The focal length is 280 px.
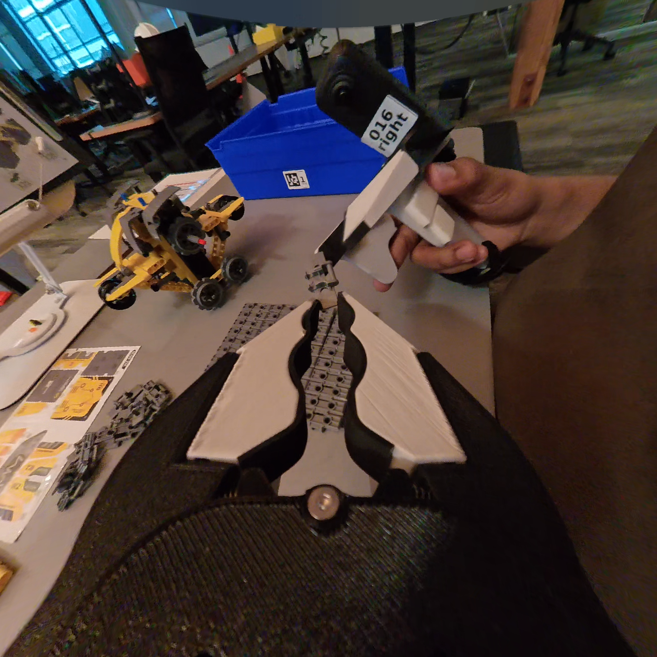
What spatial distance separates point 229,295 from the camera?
356mm

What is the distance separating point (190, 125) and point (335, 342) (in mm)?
2241

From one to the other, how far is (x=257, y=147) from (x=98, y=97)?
238.8 centimetres

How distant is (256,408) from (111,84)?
9.118 ft

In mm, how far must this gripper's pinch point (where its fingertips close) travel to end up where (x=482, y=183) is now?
146

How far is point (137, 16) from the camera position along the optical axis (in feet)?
14.789

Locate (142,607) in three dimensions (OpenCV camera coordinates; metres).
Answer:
(-0.027, 0.041, 0.040)

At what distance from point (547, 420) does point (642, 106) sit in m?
2.846

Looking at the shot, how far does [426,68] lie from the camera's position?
3343 millimetres

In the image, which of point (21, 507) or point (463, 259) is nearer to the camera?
point (463, 259)

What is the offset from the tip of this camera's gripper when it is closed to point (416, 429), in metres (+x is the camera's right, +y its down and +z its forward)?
(0.023, 0.040, -0.082)

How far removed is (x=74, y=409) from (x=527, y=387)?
0.428 meters

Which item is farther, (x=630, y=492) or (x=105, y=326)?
(x=105, y=326)

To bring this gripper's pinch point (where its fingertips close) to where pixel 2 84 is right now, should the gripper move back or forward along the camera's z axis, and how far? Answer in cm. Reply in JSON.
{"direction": "forward", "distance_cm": 16.6}

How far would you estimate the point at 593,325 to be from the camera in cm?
17.4

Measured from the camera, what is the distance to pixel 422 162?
0.160m

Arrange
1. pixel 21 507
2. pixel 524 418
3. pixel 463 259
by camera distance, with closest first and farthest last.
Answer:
pixel 524 418 < pixel 463 259 < pixel 21 507

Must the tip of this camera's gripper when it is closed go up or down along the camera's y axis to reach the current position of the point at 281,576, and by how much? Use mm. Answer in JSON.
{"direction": "down", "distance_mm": 53}

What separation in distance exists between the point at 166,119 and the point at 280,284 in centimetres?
197.6

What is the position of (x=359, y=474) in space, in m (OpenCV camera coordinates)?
(0.022, 0.103, 0.193)

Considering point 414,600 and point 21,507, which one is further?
point 21,507

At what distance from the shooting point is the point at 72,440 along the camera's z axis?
27.2 cm

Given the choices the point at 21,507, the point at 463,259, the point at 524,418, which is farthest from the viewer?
the point at 21,507

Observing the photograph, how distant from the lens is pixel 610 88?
1.994 m

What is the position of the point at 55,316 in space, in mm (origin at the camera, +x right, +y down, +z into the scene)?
(-406, -19, 410)

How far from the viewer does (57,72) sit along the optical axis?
437.7 cm

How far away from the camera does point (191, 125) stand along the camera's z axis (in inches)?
71.11
